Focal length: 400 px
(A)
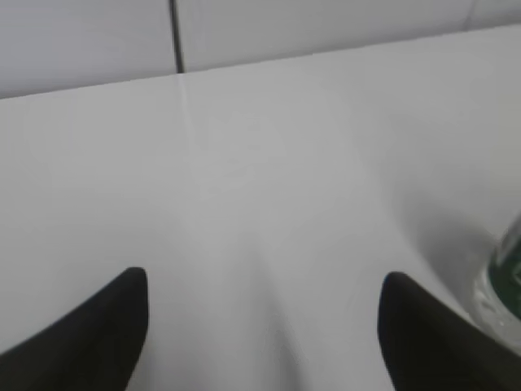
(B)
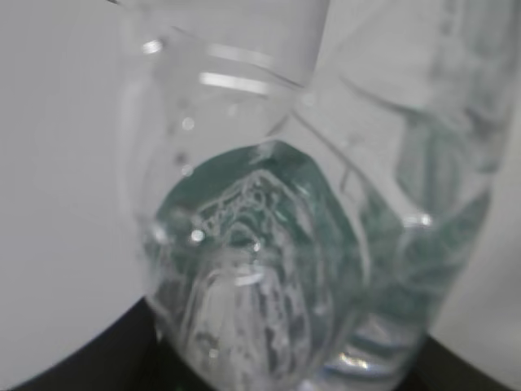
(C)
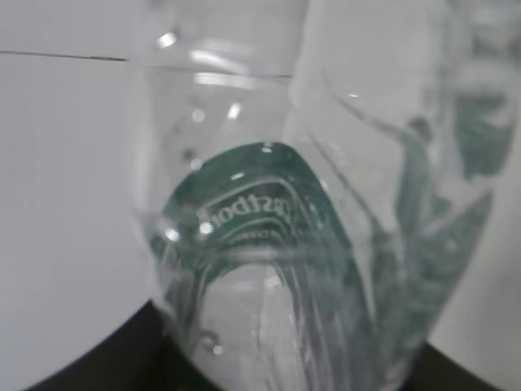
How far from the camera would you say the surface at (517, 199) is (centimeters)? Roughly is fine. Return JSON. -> {"answer_cm": 19}
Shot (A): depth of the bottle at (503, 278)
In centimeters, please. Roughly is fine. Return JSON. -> {"answer_cm": 21}
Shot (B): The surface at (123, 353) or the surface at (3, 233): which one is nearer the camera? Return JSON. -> {"answer": "surface at (123, 353)"}
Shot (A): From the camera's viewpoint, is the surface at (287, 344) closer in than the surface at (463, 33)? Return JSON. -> {"answer": true}
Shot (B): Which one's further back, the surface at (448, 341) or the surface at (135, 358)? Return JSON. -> {"answer": "surface at (448, 341)"}
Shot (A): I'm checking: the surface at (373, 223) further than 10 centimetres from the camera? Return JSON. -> {"answer": true}
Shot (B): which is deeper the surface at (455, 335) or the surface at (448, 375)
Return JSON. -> {"answer": "surface at (455, 335)"}
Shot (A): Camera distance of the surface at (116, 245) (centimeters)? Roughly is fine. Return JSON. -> {"answer_cm": 27}
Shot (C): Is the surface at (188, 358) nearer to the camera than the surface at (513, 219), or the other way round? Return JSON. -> {"answer": "surface at (188, 358)"}
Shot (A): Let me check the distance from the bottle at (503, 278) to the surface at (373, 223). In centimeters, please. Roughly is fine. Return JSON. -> {"answer_cm": 9}
